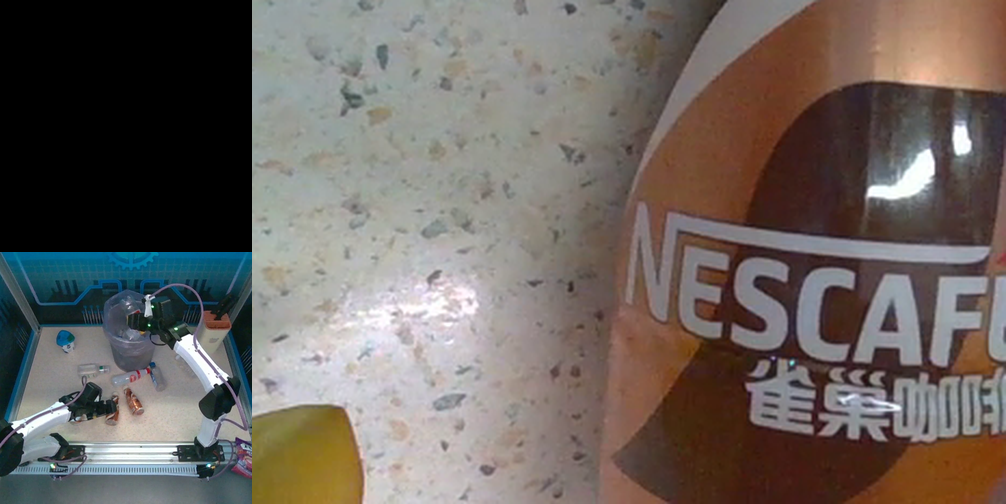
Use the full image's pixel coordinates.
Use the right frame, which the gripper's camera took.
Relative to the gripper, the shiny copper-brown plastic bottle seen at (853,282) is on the right.
